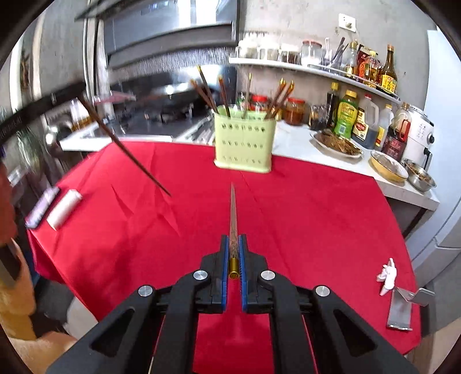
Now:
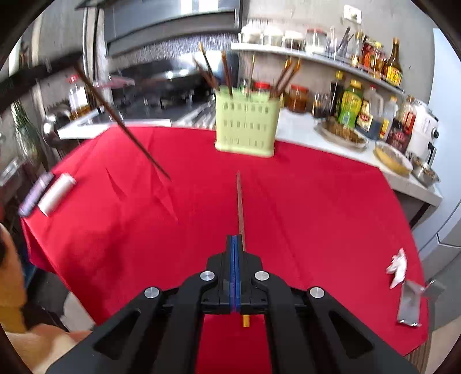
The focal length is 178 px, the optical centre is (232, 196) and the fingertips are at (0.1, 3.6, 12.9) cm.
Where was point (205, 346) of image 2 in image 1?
[204, 347]
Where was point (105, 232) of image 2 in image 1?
[114, 247]
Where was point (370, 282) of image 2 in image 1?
[361, 289]
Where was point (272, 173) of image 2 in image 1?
[269, 188]
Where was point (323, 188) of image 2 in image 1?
[317, 202]
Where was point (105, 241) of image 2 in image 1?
[113, 255]
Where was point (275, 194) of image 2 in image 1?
[272, 209]
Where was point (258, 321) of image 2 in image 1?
[253, 325]
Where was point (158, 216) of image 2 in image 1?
[163, 232]
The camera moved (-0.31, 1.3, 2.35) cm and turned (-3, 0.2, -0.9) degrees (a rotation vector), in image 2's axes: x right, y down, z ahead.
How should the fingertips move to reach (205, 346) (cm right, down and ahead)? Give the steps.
Same point in image 1: (204, 347)
Lens distortion: too large to triangulate
Estimated depth: about 13.5 cm
Right of the camera: about -2.9 cm
Down from the camera: about 15.8 cm
From the fingertips = (right, down, depth) - fingertips = (-2.9, 15.8, 13.5) - (0.1, 3.6, 12.9) = (-3.0, 12.2, 0.6) cm
Is that point where the fingertips would close? no
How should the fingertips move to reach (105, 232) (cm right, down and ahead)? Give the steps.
Same point in image 1: (114, 247)
Lens distortion: too large to triangulate
Estimated depth: about 22.7 cm
Right of the camera: about -20.3 cm
Down from the camera: about 5.8 cm
From the fingertips = (right, down, depth) - fingertips = (-20.3, 5.8, 22.7) - (0.1, 3.6, 12.9) = (-20.4, 2.2, 9.8) cm
Is that point where the fingertips would close? no
